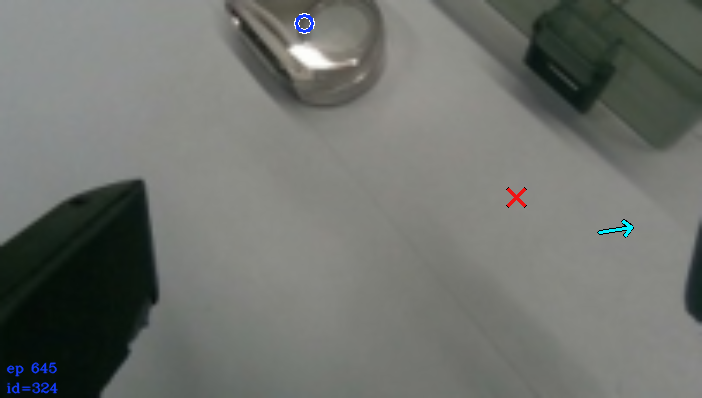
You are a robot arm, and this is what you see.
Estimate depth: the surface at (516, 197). 6.6 inches
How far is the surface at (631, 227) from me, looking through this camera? 6.3 inches
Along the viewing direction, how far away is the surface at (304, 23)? 7.0 inches
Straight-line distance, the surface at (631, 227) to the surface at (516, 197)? 1.4 inches
